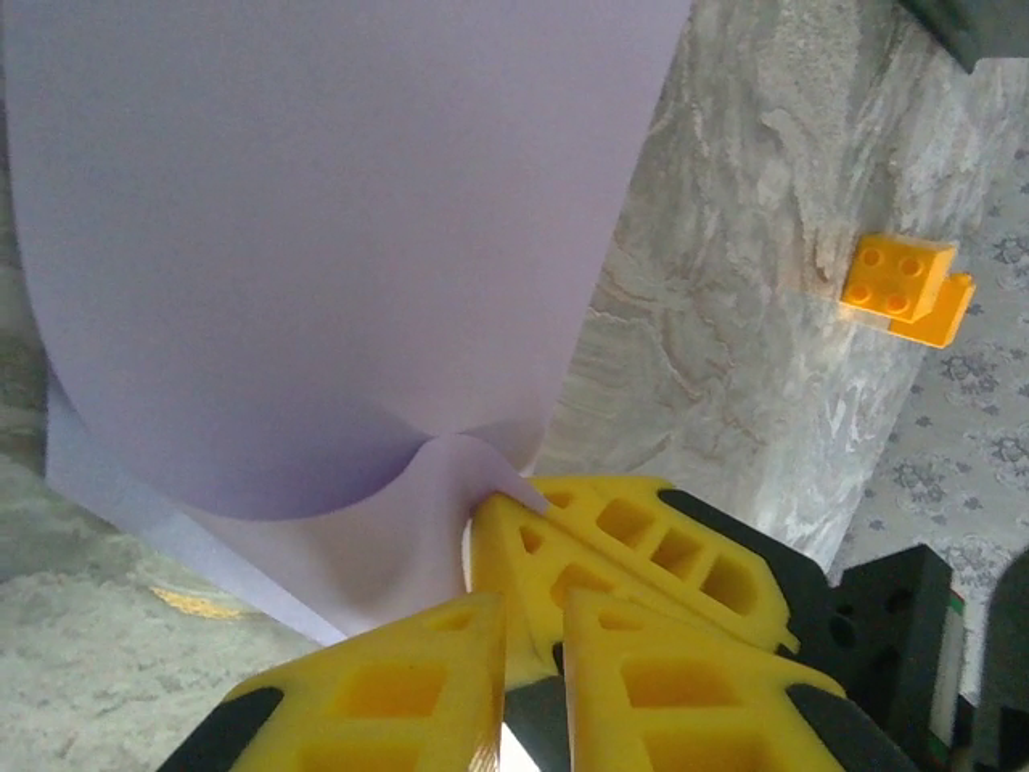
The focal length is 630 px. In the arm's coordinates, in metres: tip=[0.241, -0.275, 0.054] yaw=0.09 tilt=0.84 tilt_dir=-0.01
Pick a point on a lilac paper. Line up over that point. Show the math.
Lilac paper: at (315, 224)
Spot straight below the gripper: (372, 507)
Gap right in the image ≈ -0.001 m
Gap up in the image ≈ 0.052 m
Image right, in the arm's axes = (cos(yaw), sin(yaw)) = (cos(0.09), sin(0.09)) = (0.996, 0.090)
Image up, in the arm's axes = (-sin(yaw), cos(yaw)) = (-0.090, 0.996)
Move = gap right × image right + gap up × image up = -0.001 × (0.996, 0.090) + 0.052 × (-0.090, 0.996) = (-0.006, 0.052) m
New position = tip + move = (0.241, -0.275) + (-0.006, 0.052) = (0.235, -0.223) m
Length of the move = √((-0.006)² + 0.052²) = 0.052 m
Lined up already (within 0.02 m)? 0.052 ≥ 0.02, so no
